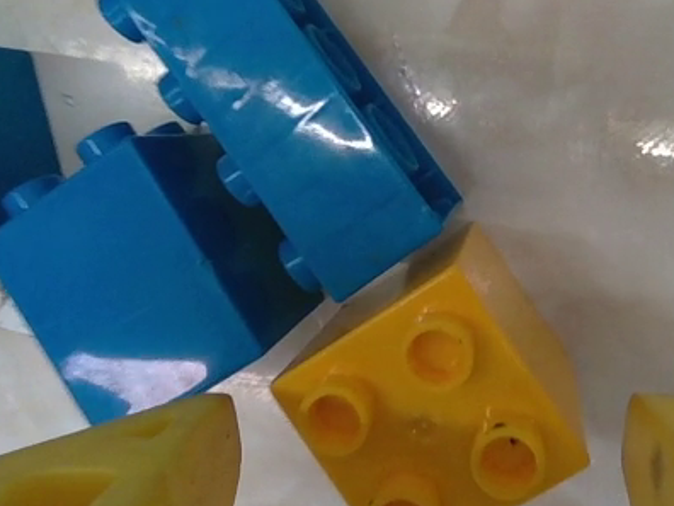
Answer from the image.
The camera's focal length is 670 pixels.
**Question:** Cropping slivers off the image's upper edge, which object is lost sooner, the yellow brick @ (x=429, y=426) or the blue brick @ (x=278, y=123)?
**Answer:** The blue brick.

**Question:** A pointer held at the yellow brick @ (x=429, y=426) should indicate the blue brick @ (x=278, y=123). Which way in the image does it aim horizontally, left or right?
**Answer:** Left.

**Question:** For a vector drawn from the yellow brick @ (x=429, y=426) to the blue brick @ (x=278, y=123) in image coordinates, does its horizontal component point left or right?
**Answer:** Left.

